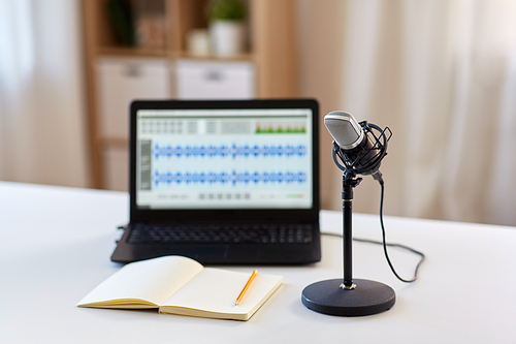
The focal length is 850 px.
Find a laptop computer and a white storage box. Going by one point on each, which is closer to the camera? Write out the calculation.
Laptop computer: at (223, 182), depth ≈ 166.1 cm
White storage box: at (215, 80), depth ≈ 325.1 cm
Comparison: 166.1 < 325.1
Answer: laptop computer
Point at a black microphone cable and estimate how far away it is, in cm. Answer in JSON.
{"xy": [384, 240], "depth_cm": 140.5}
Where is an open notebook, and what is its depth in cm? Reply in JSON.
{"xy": [183, 289], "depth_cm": 136.0}
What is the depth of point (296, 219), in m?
1.635
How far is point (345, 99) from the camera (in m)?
3.319
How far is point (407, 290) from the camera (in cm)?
135.8
